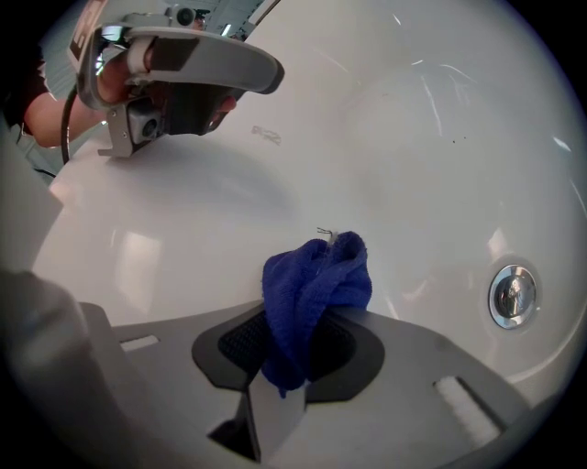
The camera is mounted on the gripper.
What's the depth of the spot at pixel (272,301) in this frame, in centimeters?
8.3 cm.
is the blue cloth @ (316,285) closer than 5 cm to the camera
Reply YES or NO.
NO
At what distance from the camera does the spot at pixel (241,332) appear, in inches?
It's about 2.5 in away.
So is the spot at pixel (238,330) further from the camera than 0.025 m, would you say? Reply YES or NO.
YES
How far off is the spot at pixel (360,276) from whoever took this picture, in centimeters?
The camera is 8.9 cm from the spot at pixel (360,276).
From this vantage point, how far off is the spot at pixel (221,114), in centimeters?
The depth is 9.6 cm.
